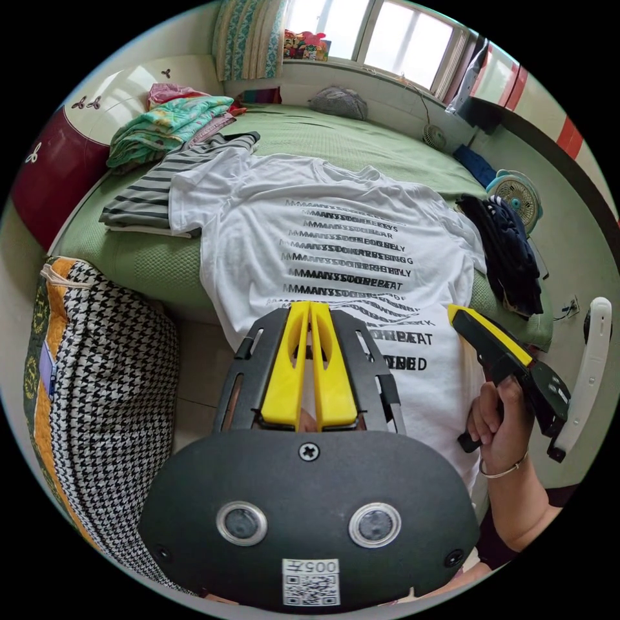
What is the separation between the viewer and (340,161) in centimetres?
37.4

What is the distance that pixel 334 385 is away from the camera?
73 mm

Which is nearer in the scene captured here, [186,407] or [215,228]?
[215,228]

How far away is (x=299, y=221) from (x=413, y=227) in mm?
233

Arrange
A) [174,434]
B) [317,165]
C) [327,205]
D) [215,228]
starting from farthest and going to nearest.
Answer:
[174,434] → [317,165] → [327,205] → [215,228]

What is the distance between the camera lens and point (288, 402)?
0.217ft

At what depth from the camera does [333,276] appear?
0.258 metres

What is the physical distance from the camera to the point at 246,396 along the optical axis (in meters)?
0.066

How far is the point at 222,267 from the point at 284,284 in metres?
0.099

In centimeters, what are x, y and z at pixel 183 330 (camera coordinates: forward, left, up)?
(58.2, 49.4, -6.0)

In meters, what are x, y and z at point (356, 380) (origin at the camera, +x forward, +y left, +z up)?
(0.075, -0.019, -0.029)

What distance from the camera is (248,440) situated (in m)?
0.048

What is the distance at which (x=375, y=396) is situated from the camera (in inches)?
2.70

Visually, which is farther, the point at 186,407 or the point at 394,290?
the point at 186,407

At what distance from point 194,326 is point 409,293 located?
68.9 cm

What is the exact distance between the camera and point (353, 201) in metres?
0.305

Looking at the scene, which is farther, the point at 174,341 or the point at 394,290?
the point at 174,341

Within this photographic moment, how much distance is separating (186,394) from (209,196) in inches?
24.75

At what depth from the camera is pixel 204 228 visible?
24.0cm

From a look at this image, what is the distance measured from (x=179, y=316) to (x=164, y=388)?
0.865 feet

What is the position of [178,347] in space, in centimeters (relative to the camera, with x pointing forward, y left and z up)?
(53.9, 48.4, -11.5)

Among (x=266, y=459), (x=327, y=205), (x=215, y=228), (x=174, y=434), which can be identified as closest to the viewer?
(x=266, y=459)

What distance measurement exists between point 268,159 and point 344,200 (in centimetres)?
20.7
